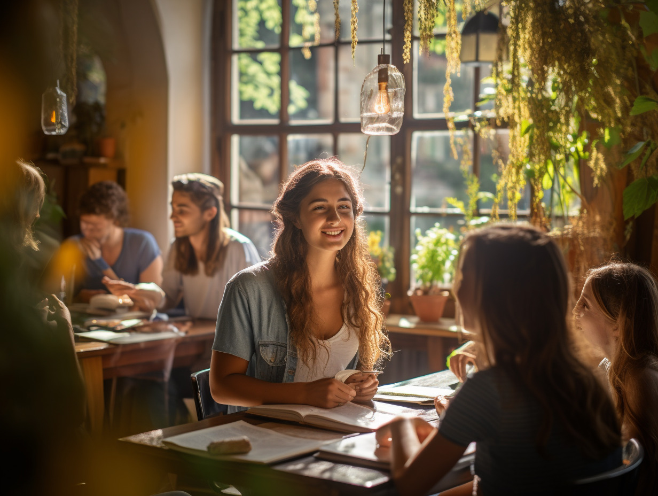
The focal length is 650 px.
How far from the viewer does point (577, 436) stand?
1178 mm

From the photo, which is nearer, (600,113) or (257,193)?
(600,113)

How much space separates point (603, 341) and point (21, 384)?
166 centimetres

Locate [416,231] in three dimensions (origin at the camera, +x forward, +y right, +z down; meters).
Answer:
(3.86, 0.52, -0.10)

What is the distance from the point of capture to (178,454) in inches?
55.0

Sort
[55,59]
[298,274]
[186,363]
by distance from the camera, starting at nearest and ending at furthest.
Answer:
1. [55,59]
2. [298,274]
3. [186,363]

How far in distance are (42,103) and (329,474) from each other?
989mm

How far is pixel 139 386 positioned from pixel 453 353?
1774mm

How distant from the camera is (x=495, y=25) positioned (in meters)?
3.04

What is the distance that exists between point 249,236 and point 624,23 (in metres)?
2.70

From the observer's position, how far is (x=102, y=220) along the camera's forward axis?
12.2 ft

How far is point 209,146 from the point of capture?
4.44 m

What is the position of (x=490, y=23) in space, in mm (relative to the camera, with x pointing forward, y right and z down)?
(3035, 750, -1040)

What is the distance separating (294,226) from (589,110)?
1.16 m

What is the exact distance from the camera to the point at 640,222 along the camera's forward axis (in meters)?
2.71

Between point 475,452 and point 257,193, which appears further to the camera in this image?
point 257,193

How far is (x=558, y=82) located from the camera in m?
2.34

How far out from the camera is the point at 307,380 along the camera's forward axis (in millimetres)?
1975

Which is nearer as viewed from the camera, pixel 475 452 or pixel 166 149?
pixel 475 452

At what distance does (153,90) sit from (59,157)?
767 millimetres

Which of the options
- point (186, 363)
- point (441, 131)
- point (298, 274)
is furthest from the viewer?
point (441, 131)

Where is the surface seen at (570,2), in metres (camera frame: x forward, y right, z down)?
(2.19, 0.81, -0.82)

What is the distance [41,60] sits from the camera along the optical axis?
1.47 feet
